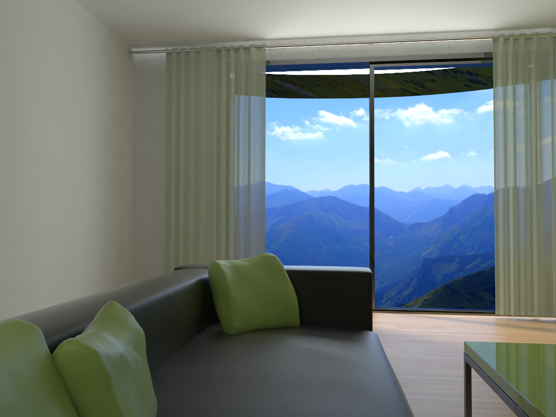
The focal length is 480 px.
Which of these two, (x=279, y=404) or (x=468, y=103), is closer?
(x=279, y=404)

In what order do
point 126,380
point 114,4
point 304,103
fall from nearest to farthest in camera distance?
point 126,380
point 114,4
point 304,103

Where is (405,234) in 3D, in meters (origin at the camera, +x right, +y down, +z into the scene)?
(2.81, 0.58, 10.63)

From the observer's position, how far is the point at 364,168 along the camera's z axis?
10.8 m

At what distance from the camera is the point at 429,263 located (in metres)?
10.5

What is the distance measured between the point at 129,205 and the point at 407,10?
3.16 meters

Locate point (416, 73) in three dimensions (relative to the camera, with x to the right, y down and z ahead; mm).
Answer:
(3063, -2991, 10673)

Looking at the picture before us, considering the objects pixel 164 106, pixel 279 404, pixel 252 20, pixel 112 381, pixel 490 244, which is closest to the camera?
pixel 112 381

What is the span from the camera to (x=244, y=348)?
1.80m

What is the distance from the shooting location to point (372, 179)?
470cm

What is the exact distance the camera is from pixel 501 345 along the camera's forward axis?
79.6 inches

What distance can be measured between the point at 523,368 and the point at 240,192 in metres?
3.31

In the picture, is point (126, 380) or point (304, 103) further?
point (304, 103)

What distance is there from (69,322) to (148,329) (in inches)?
15.6

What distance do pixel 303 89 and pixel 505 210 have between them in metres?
7.25

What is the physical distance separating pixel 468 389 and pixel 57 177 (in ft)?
10.1

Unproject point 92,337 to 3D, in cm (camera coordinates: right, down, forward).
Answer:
(-35, 25, 91)

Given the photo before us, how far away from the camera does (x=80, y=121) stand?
3939 mm

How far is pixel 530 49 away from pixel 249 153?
2.77 meters

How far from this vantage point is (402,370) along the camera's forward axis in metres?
2.80

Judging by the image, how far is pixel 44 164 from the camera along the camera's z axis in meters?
3.46

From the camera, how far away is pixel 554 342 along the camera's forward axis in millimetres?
3479

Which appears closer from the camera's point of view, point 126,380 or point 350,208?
point 126,380
